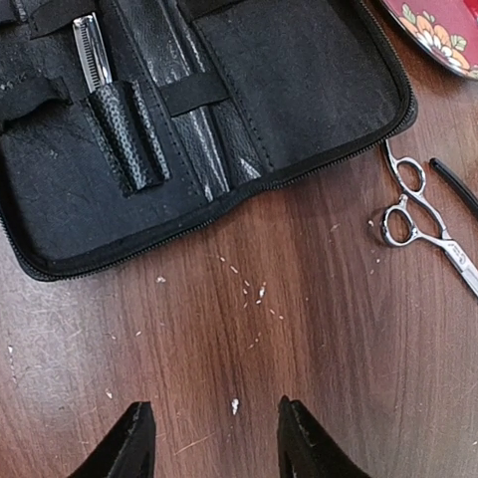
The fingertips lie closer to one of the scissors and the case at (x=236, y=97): the case.
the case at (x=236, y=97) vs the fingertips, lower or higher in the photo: Higher.
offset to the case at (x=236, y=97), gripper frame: Right 0.4 inches, up 3.4 inches, forward 4.3 inches.
